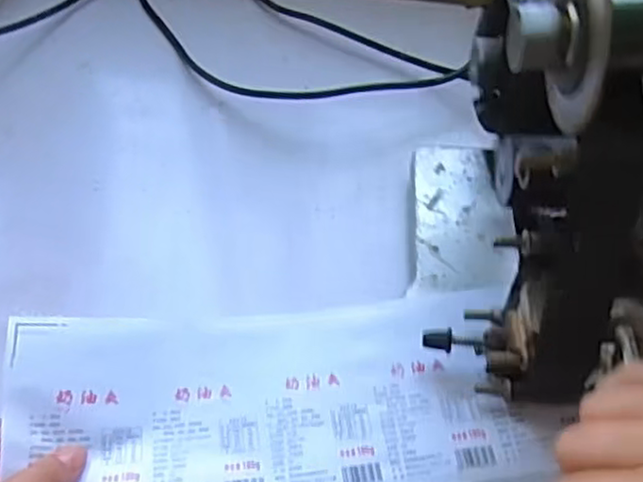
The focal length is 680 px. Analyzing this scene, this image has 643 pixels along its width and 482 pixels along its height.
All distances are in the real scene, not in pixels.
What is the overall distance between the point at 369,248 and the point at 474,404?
0.143m

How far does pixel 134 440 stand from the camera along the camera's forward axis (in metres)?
0.338

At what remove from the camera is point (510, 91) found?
38.7 cm

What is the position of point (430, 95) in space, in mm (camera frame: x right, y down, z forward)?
(85, -112, 543)

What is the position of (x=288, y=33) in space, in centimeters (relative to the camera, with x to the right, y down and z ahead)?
(-2.9, -17.5, 59.7)

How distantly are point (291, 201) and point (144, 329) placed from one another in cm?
15.2

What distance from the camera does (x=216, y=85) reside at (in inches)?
22.08

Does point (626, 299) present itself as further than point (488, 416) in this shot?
No

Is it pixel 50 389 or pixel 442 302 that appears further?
pixel 442 302

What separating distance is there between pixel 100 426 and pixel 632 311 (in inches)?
10.36

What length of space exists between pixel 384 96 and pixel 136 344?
288mm

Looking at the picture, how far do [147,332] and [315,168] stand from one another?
7.37 inches

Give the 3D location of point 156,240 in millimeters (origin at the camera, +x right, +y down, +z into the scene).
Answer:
(-110, 0, 457)

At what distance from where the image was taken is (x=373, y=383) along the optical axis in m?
0.368

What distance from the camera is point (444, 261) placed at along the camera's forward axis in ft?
1.390

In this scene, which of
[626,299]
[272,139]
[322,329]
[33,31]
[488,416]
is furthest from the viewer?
[33,31]

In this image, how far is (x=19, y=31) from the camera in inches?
23.57

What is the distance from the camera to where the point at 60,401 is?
0.336 m

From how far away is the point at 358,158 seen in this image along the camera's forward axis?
51.2 centimetres

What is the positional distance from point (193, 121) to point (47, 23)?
0.610 ft

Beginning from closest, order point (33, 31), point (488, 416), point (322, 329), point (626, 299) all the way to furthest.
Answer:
point (626, 299) → point (488, 416) → point (322, 329) → point (33, 31)

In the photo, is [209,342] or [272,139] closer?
[209,342]

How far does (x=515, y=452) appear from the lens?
1.123 feet
